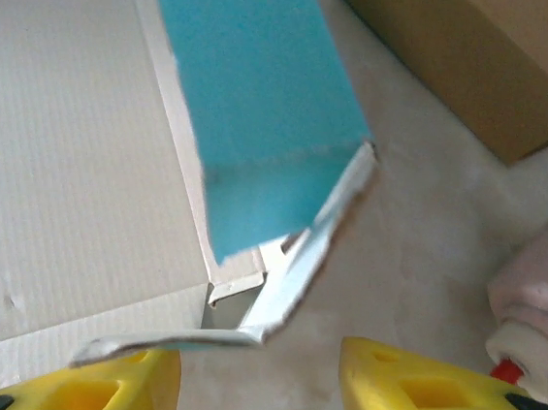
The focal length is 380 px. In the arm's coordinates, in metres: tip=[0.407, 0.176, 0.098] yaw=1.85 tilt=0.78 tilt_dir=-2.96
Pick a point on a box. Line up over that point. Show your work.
Box: pixel (484, 40)
Spot straight below the gripper: (241, 351)
Gap right in the image ≈ 0.113 m
Gap up in the image ≈ 0.141 m
Image right, in the arm's axes = (cos(yaw), sin(yaw)) = (cos(1.85), sin(1.85)) = (-0.276, 0.961)
Image up, in the arm's axes = (-sin(yaw), cos(yaw)) = (-0.961, -0.276)
Move = gap right × image right + gap up × image up = 0.113 × (-0.276, 0.961) + 0.141 × (-0.961, -0.276) = (-0.167, 0.070) m
Target = tip + move = (0.407, 0.176) + (-0.167, 0.070) = (0.240, 0.246) m
Length of the move = √((-0.167)² + 0.070²) = 0.181 m
Lined up already (within 0.02 m)? 0.181 ≥ 0.02, so no
